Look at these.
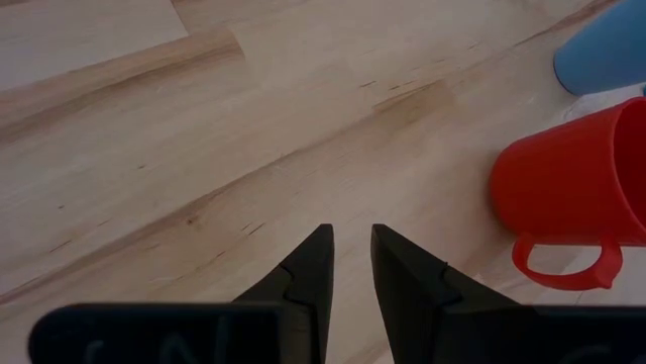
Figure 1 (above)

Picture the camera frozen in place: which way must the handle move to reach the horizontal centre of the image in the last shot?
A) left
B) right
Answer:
A
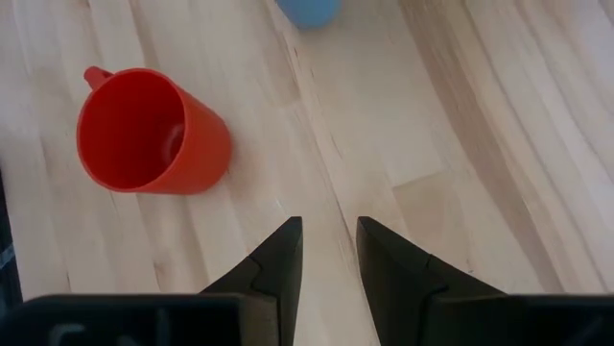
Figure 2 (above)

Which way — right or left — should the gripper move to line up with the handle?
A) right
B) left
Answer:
B
